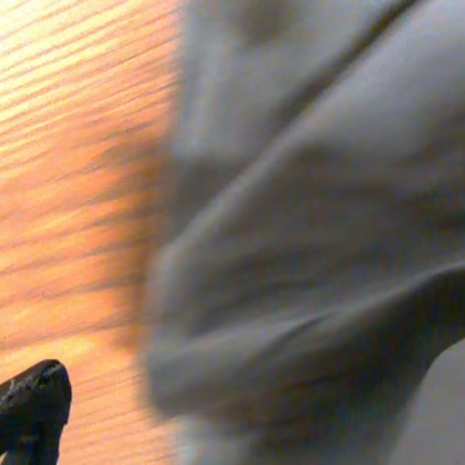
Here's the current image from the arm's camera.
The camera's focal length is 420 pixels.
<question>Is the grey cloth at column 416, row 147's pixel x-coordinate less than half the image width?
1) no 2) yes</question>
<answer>1</answer>
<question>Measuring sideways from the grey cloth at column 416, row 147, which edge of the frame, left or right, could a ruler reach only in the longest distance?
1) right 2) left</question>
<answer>2</answer>
